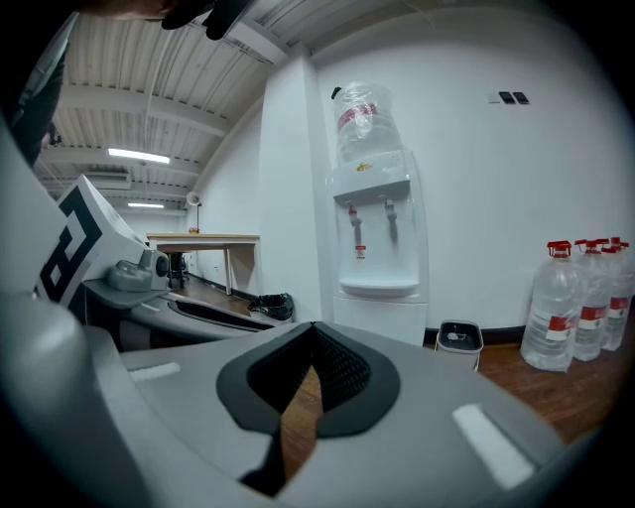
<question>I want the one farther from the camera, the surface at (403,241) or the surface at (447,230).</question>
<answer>The surface at (447,230).</answer>
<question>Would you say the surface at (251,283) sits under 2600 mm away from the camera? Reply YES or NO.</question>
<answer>YES.</answer>
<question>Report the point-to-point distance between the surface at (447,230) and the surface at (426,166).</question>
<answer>340 mm.</answer>
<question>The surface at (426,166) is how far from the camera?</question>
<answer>597 mm.</answer>
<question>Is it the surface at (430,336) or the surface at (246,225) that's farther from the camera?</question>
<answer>The surface at (246,225).</answer>
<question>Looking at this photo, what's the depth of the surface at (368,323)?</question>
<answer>419 mm.</answer>
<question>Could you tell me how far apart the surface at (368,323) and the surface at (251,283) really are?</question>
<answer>1397 mm.</answer>
